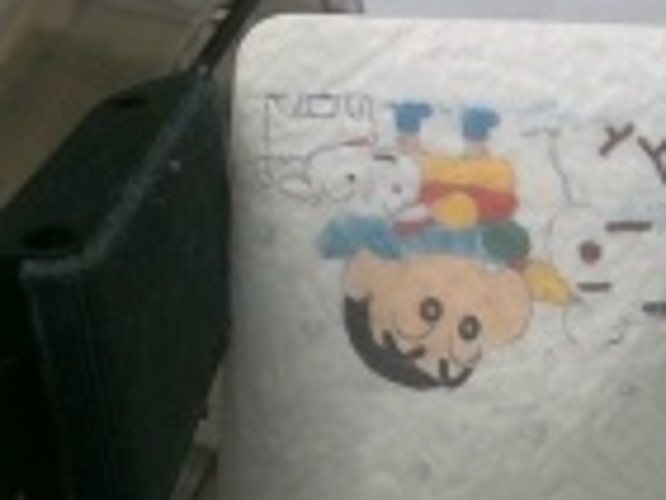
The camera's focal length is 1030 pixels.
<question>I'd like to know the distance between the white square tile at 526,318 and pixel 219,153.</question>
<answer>Just about 3.1 cm.</answer>
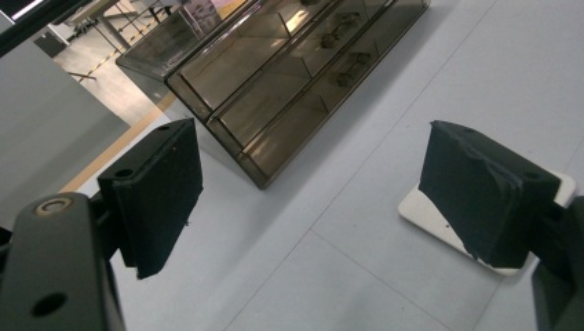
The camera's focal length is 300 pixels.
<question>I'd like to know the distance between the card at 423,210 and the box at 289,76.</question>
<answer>Just about 11.9 cm.</answer>
